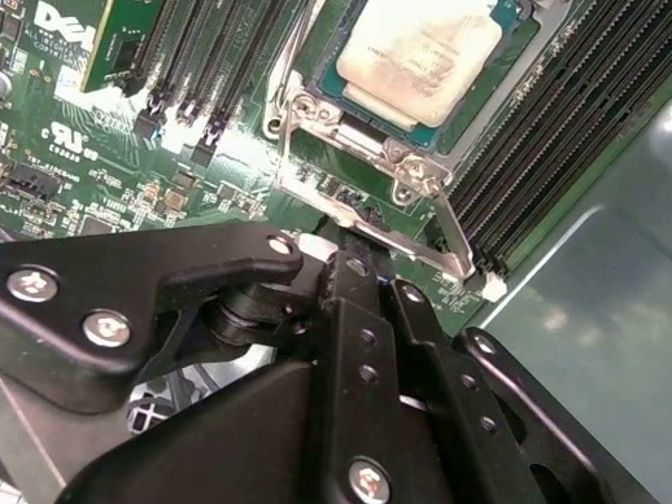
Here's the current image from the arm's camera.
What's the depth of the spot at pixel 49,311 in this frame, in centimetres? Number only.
6.5
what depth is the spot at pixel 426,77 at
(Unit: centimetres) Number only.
17.1
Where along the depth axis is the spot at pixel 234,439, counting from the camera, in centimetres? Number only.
6.6
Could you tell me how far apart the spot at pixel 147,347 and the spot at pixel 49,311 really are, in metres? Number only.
0.013
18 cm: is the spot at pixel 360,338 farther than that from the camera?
no
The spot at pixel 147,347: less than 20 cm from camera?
yes
